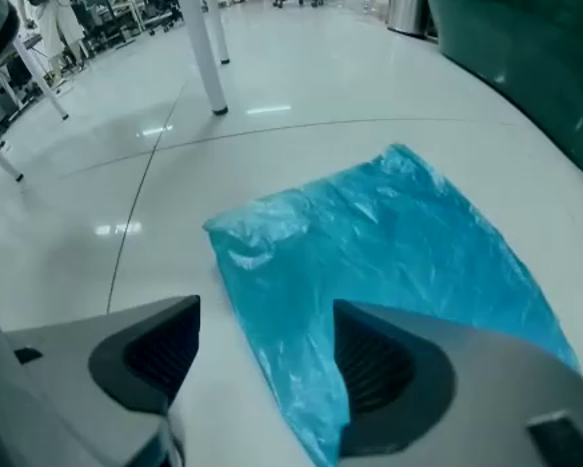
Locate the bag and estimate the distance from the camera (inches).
x=398, y=254, 7.7 inches
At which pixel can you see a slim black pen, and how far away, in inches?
No slim black pen in view, so I can't say.
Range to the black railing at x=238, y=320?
I don't see any black railing in this image.
